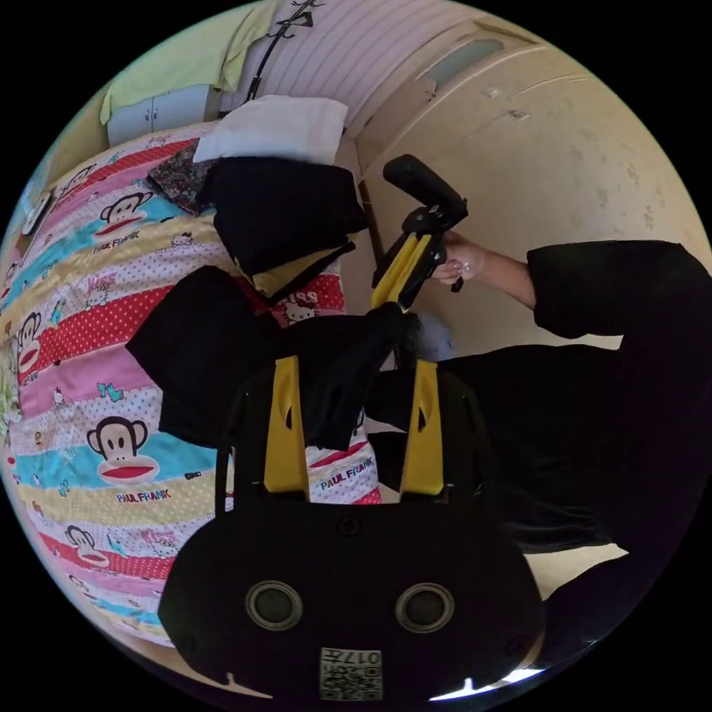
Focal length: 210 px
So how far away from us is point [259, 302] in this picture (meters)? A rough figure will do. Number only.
0.39
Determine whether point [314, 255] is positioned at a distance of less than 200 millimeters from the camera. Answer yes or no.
No
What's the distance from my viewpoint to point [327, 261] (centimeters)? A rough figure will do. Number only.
42
